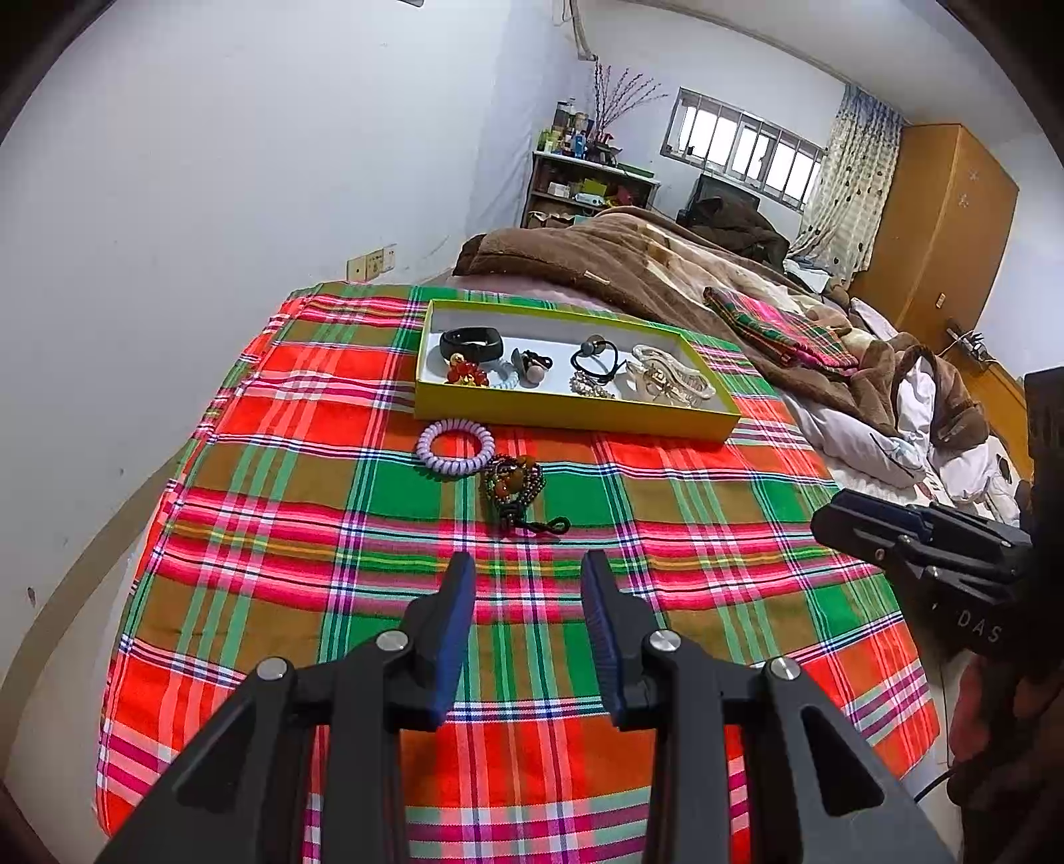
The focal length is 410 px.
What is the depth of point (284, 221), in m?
0.742
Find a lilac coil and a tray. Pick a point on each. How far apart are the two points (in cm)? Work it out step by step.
Lilac coil: at (445, 466), depth ≈ 25.5 cm
Tray: at (552, 334), depth ≈ 41.3 cm
Gap in the image plane ≈ 15.5 cm
Depth gap = 41.3 − 25.5 = 15.8 cm
Total distance = √(gap in the image plane² + depth gap²) = √(15.5² + 15.8²) = 22.1 cm
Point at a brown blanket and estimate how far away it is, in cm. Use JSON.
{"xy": [630, 259], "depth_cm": 71.9}
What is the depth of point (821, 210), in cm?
170.1
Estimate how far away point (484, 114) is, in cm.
125.9
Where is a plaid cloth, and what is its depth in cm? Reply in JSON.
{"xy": [297, 529], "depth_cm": 20.4}
